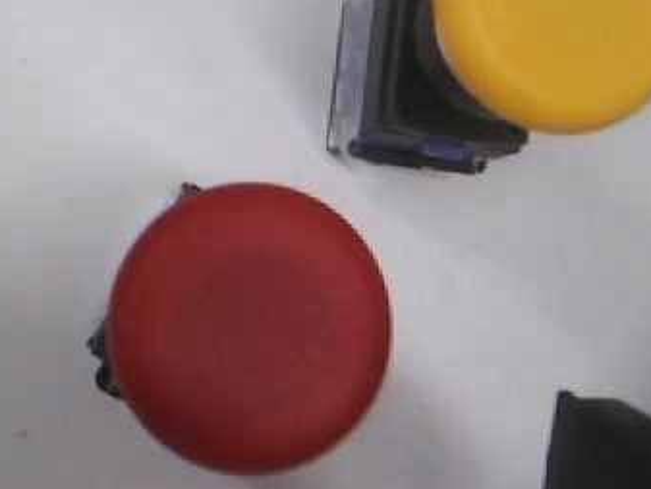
* **depth order the surface at (244, 430) vs the surface at (503, 165) - farther:** The surface at (503, 165).
* **nearer the camera, the surface at (539, 368) or the round red mushroom-cap push button located at (250, 325):** The round red mushroom-cap push button located at (250, 325).
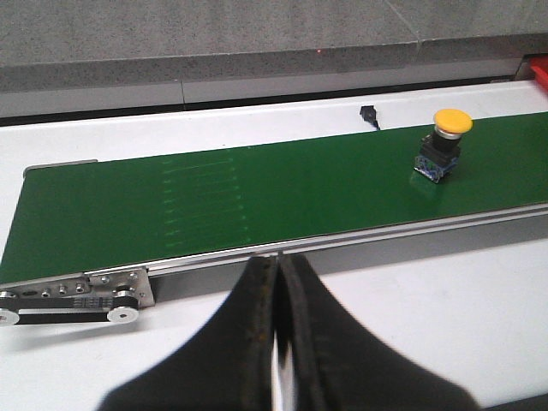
* **depth order the surface at (454, 266) vs the surface at (139, 271) - farther:** The surface at (454, 266).
* **nearer the camera, the surface at (204, 65) or the white tabletop located at (446, 308):** The white tabletop located at (446, 308).
